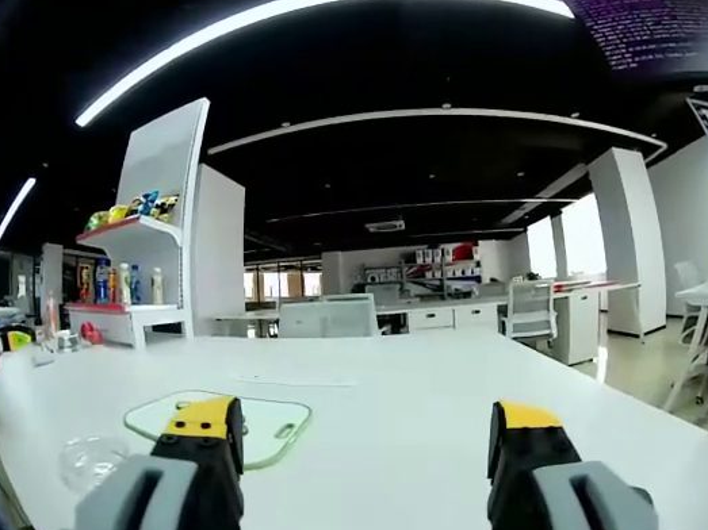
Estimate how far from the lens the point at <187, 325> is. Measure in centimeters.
121.4 centimeters

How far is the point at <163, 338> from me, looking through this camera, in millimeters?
1153 millimeters

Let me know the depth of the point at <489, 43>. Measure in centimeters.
167.3 centimeters

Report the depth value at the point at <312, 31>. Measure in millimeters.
1699 millimeters

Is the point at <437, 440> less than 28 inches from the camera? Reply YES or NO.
YES

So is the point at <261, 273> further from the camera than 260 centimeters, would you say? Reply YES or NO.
YES

